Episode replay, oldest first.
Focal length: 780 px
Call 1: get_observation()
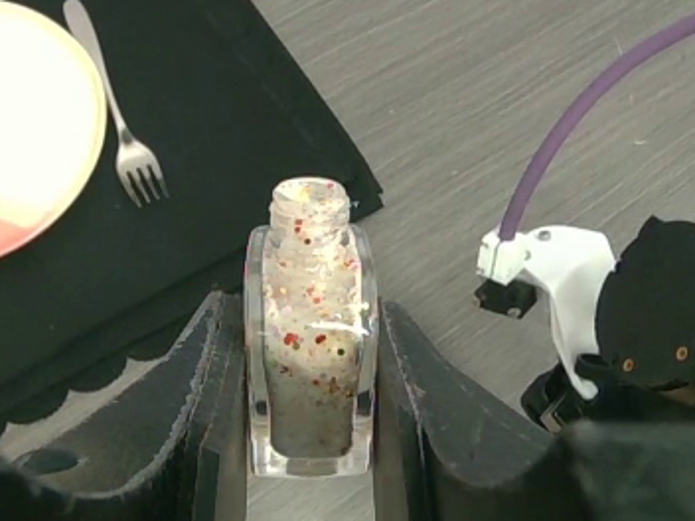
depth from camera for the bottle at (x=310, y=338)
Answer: 0.115 m.
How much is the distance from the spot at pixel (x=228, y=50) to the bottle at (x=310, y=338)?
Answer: 0.469 m.
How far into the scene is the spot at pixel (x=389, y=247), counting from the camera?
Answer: 0.510 m.
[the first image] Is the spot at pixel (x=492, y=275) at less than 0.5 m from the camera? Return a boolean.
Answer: True
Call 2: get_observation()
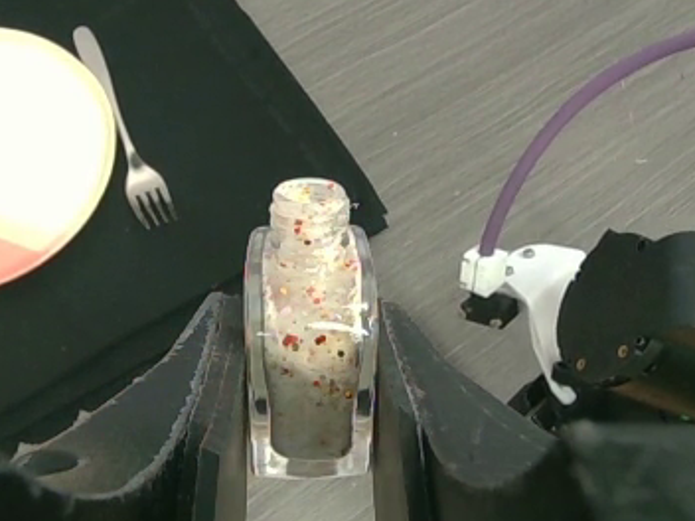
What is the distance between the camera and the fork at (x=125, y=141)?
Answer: 0.527 m.
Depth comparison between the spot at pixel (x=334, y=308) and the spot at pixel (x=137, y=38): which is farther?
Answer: The spot at pixel (x=137, y=38).
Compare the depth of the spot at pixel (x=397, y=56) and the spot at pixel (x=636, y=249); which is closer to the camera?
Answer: The spot at pixel (x=636, y=249).
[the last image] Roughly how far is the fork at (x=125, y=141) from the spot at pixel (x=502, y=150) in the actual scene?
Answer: 0.268 m.
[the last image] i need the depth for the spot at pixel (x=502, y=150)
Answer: 0.563 m.
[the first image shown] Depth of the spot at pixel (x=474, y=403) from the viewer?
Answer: 0.097 m.
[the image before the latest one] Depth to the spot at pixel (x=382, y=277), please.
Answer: 0.501 m.
